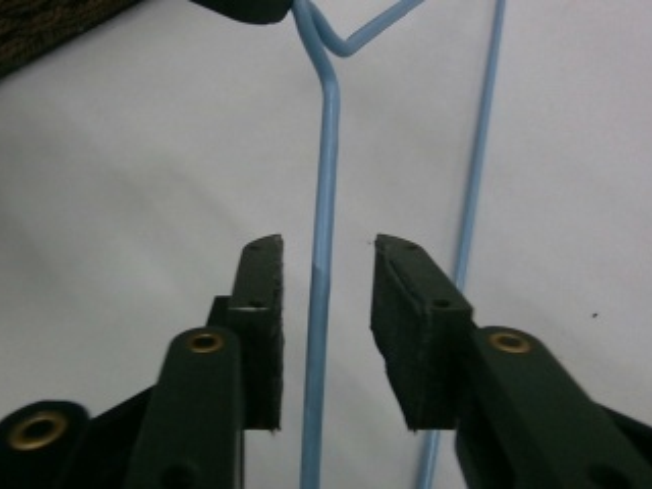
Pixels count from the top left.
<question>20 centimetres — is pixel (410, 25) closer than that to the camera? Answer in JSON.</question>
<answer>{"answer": false}</answer>
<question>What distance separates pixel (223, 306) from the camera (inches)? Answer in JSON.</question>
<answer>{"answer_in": 3.3}</answer>
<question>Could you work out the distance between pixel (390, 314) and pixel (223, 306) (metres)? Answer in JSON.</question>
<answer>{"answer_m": 0.034}</answer>
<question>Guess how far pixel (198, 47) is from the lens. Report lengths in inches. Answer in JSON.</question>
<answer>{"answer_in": 9.4}</answer>
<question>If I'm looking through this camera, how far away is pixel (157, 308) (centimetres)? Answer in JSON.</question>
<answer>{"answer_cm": 17.0}</answer>
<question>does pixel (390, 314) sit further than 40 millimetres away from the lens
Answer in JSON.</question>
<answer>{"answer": true}</answer>
